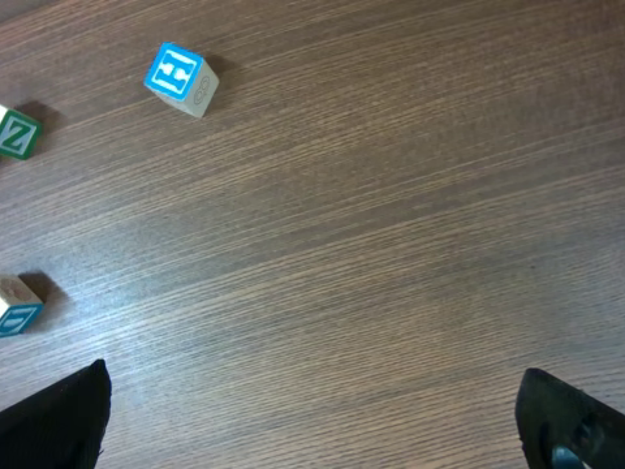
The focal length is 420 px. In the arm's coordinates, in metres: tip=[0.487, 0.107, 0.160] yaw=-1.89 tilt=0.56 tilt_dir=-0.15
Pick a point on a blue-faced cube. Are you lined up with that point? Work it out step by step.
Blue-faced cube: at (182, 82)
Where the gripper would land: (343, 322)
Offset right in the picture ≈ -0.097 m
Offset up in the picture ≈ 0.146 m
Picture right, in the arm's axes = (cos(yaw), sin(yaw)) = (cos(-1.89), sin(-1.89)) = (-0.314, -0.949)
Picture up, in the arm's axes = (-sin(yaw), cos(yaw)) = (0.949, -0.314)
Move = offset right · picture right + offset up · picture up = -0.097 · (-0.314, -0.949) + 0.146 · (0.949, -0.314) = (0.169, 0.046) m
Goal = tip + move = (0.487, 0.107) + (0.169, 0.046) = (0.656, 0.153) m
Length of the move = √(0.169² + 0.046²) = 0.175 m
Lined up (within 0.02 m)? 0.175 ≥ 0.02, so no
